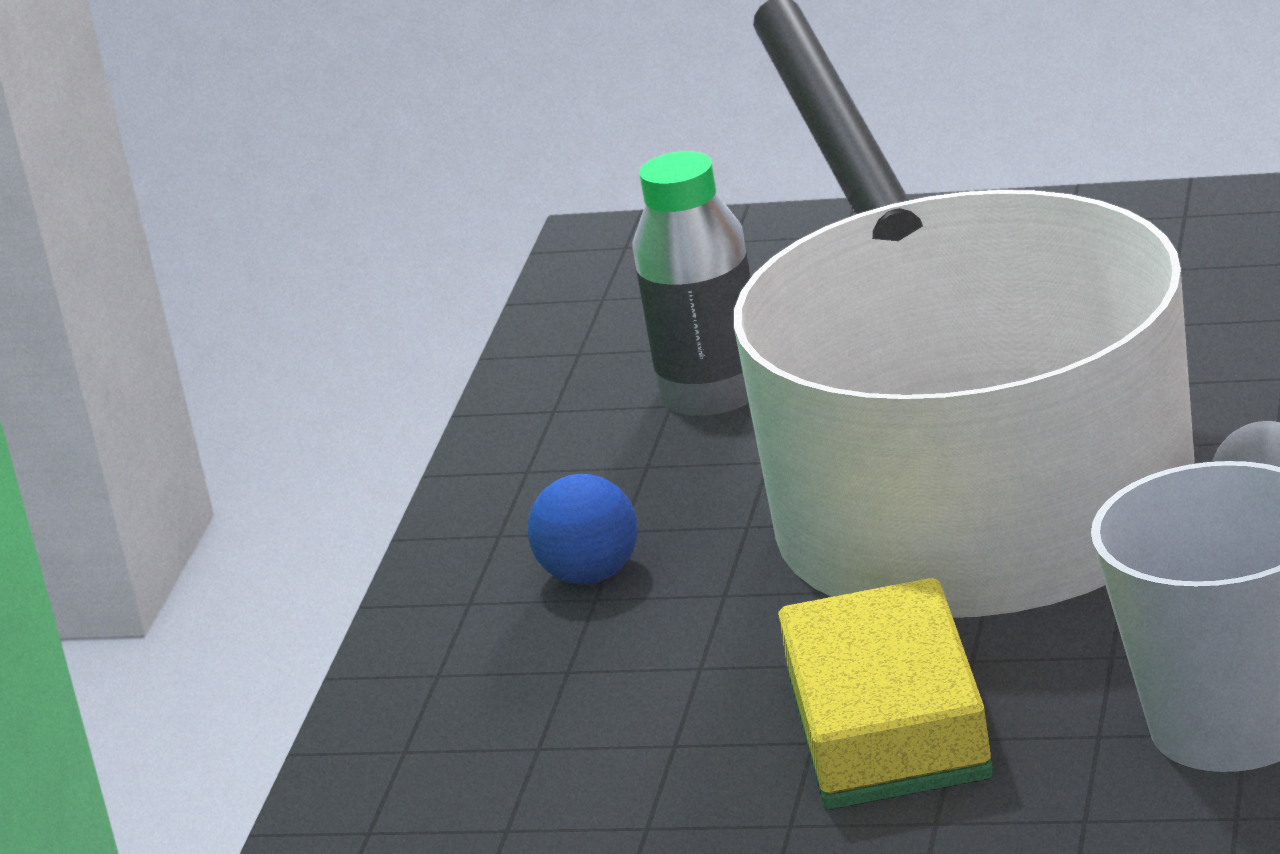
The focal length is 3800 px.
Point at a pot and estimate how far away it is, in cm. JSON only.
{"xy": [950, 326], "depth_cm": 153.8}
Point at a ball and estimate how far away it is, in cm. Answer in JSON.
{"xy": [582, 529], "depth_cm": 145.3}
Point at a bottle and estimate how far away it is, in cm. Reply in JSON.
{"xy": [690, 284], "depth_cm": 155.7}
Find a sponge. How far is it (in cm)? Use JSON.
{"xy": [885, 693], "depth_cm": 132.1}
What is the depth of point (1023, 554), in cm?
140.1
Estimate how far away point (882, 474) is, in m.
1.392
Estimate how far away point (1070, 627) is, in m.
1.397
